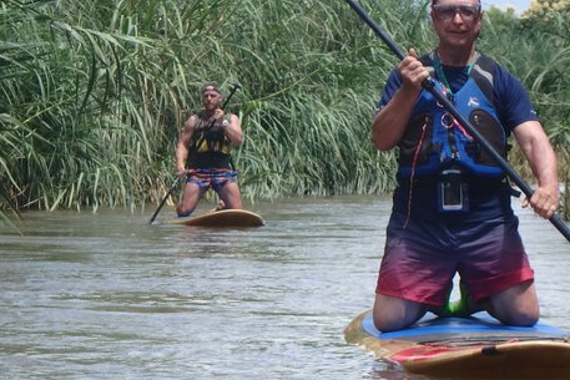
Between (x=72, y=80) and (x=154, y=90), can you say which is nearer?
(x=72, y=80)

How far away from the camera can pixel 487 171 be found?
12.0 meters

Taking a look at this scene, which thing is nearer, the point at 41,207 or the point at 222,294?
the point at 222,294

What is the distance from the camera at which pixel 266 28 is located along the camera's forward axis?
35850 millimetres

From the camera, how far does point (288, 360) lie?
462 inches

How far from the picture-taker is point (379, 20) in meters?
39.8

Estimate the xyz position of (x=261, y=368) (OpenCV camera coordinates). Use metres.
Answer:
(-0.09, 0.68, 11.39)

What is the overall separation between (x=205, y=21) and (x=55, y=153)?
197 inches

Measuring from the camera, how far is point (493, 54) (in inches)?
1897

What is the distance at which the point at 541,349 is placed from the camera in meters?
10.7

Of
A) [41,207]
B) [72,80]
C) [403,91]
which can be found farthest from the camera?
[41,207]

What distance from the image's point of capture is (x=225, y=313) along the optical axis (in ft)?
47.9

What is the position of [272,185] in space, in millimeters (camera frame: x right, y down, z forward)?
(-148, -59, 35153)

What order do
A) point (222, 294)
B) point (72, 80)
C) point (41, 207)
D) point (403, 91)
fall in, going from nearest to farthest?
point (403, 91) < point (222, 294) < point (72, 80) < point (41, 207)

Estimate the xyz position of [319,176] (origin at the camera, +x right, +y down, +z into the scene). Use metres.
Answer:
(0.45, -0.18, 38.00)

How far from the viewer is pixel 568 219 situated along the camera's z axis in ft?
96.7

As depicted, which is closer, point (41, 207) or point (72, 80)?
point (72, 80)

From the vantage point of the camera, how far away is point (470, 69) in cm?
1220

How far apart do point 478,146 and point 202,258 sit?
910cm

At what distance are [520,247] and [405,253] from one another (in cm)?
48

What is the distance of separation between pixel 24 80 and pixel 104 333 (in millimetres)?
10837

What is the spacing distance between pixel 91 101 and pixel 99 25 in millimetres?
3497

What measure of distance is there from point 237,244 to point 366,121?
14.8 m
